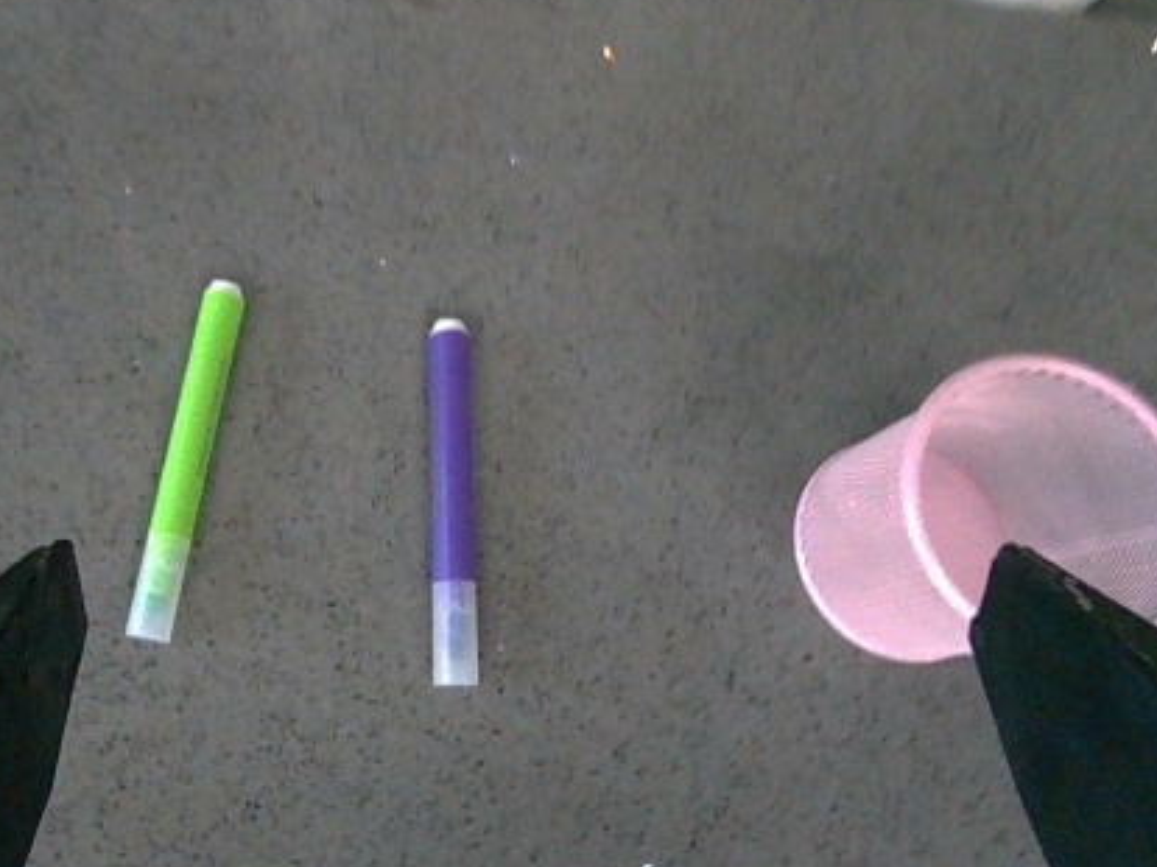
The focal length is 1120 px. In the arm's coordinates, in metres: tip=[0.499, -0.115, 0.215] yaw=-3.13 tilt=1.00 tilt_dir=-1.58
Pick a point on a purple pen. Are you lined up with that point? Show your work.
Purple pen: pixel (451, 345)
Where the gripper would land if lowered vertically: (386, 834)
Offset right in the image ≈ 0.019 m
Offset up in the image ≈ 0.165 m
Image right, in the arm's axes = (cos(yaw), sin(yaw)) = (cos(-3.13), sin(-3.13)) = (-1.000, -0.012)
Image up, in the arm's axes = (-sin(yaw), cos(yaw)) = (0.012, -1.000)
Move = offset right · image right + offset up · image up = 0.019 · (-1.000, -0.012) + 0.165 · (0.012, -1.000) = (-0.017, -0.165) m
Goal = tip + move = (0.499, -0.115) + (-0.017, -0.165) = (0.482, -0.280) m
Distance to move = √((-0.017)² + (-0.165)²) = 0.166 m
Lined up (within 0.02 m)? 0.166 ≥ 0.02, so no
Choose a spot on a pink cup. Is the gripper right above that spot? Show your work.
Pink cup: pixel (1035, 451)
Where the gripper would land if lowered vertically: (386, 834)
Offset right in the image ≈ 0.206 m
Offset up in the image ≈ 0.114 m
Image right, in the arm's axes = (cos(yaw), sin(yaw)) = (cos(-3.13), sin(-3.13)) = (-1.000, -0.012)
Image up, in the arm's axes = (-sin(yaw), cos(yaw)) = (0.012, -1.000)
Move = offset right · image right + offset up · image up = 0.206 · (-1.000, -0.012) + 0.114 · (0.012, -1.000) = (-0.205, -0.116) m
Goal = tip + move = (0.499, -0.115) + (-0.205, -0.116) = (0.294, -0.231) m
Distance to move = √((-0.205)² + (-0.116)²) = 0.236 m
Lined up (within 0.02 m)? 0.236 ≥ 0.02, so no
